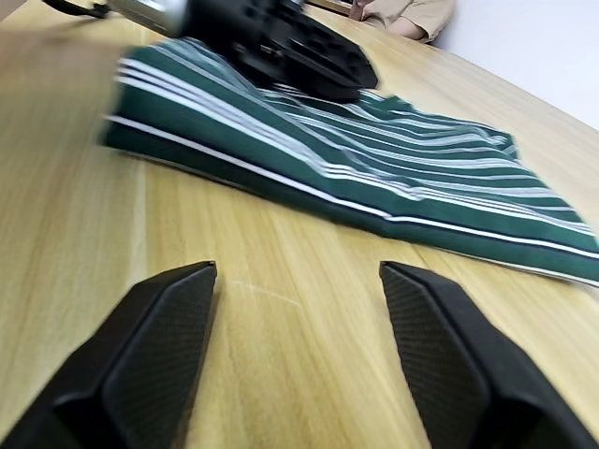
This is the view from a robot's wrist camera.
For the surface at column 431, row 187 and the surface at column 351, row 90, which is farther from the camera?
I'd go with the surface at column 351, row 90.
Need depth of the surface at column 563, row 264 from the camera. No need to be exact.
Close to 6 inches.
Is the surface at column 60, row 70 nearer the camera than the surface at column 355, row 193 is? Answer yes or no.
no
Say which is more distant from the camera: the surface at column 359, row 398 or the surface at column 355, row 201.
That's the surface at column 355, row 201.
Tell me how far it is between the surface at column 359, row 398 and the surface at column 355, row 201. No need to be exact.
The distance is about 4 inches.
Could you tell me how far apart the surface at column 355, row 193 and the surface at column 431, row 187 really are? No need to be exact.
Close to 2 inches.
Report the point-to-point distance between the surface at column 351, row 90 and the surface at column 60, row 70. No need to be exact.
Straight line: 8 inches.
